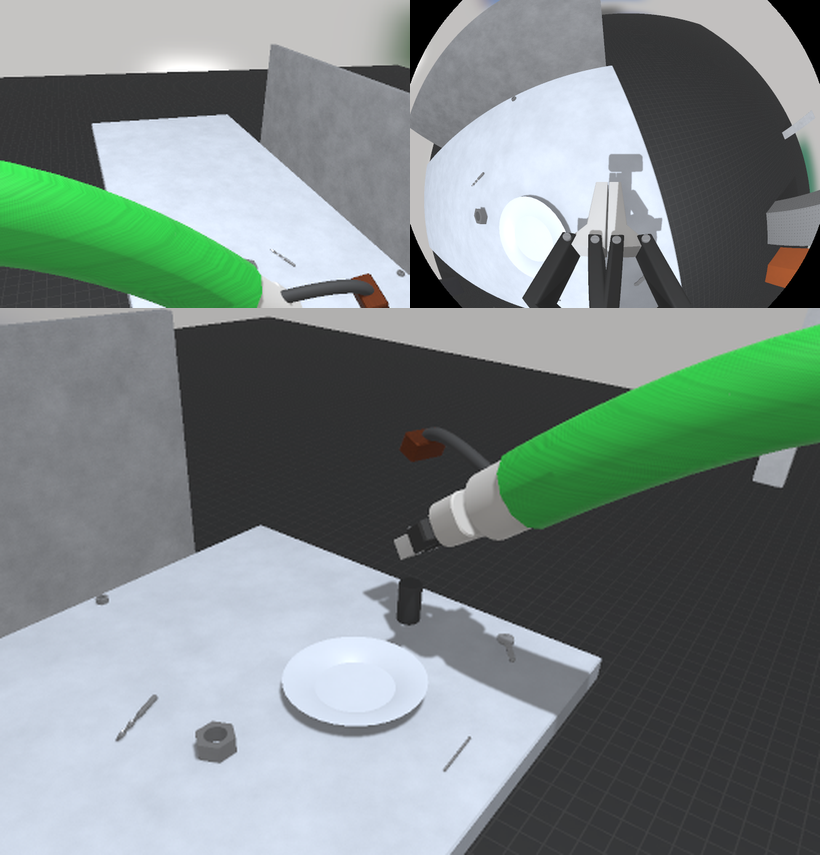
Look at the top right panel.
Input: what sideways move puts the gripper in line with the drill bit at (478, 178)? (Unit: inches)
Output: Roughly 12.1in left.
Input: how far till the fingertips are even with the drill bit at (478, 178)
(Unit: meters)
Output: 0.061m more.
